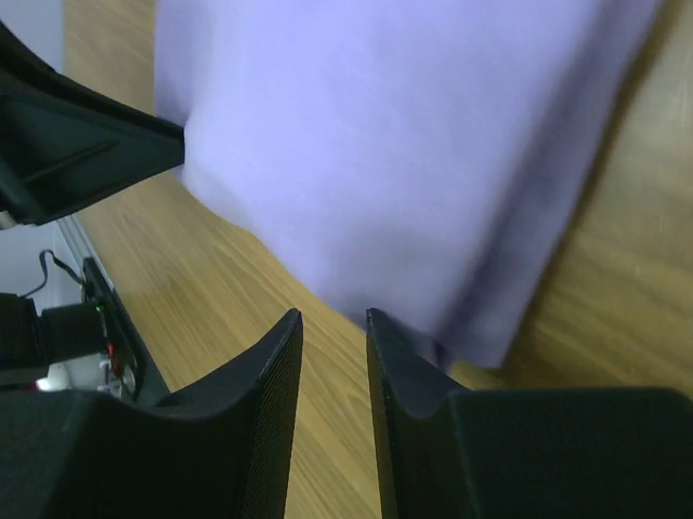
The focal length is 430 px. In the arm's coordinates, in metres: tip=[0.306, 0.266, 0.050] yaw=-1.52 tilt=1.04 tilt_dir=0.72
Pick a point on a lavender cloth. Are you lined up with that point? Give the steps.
Lavender cloth: pixel (403, 145)
Going straight down, the gripper lands at: (355, 312)
Gap right in the image ≈ 0.020 m
Gap up in the image ≈ 0.058 m
Image right, in the arm's axes = (cos(yaw), sin(yaw)) = (cos(-1.52), sin(-1.52)) = (0.051, -0.999)
Image up, in the arm's axes = (-sin(yaw), cos(yaw)) = (0.999, 0.051)
Move = gap right × image right + gap up × image up = 0.020 × (0.051, -0.999) + 0.058 × (0.999, 0.051) = (0.059, -0.017) m
New position = tip + move = (0.306, 0.266) + (0.059, -0.017) = (0.365, 0.249) m
Length of the move = √(0.059² + (-0.017)²) = 0.061 m
Lined up (within 0.02 m)? 0.061 ≥ 0.02, so no
